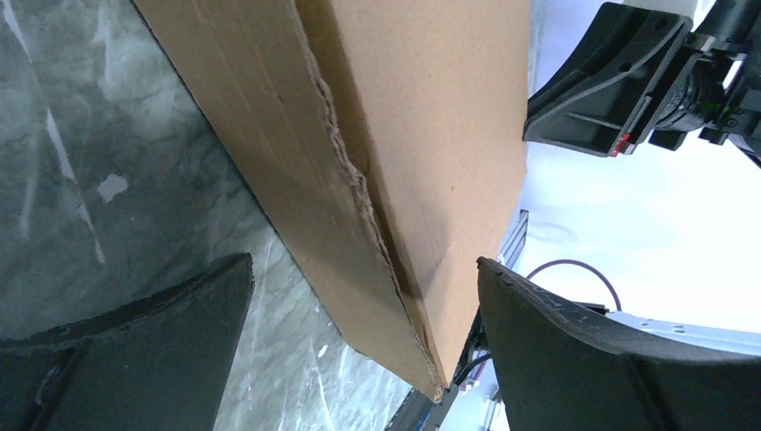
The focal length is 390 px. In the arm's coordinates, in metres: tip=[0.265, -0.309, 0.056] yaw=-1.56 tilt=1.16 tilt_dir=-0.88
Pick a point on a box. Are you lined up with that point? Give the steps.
Box: pixel (360, 96)
Where the gripper would land if it went straight down: (341, 258)
Gap right in the image ≈ -0.038 m (measured in the arm's xy plane; from this camera angle, the point appears right of the landing spot)
Gap up in the image ≈ 0.059 m
Image right, in the arm's axes = (cos(yaw), sin(yaw)) = (cos(-1.56), sin(-1.56)) = (0.011, -1.000)
Image up, in the arm's axes = (-sin(yaw), cos(yaw)) = (1.000, 0.011)
Move = gap right × image right + gap up × image up = -0.038 × (0.011, -1.000) + 0.059 × (1.000, 0.011) = (0.059, 0.039) m
Goal = tip + move = (0.265, -0.309) + (0.059, 0.039) = (0.324, -0.270) m
Length of the move = √(0.059² + 0.039²) = 0.071 m
Lined up (within 0.02 m)? 0.071 ≥ 0.02, so no
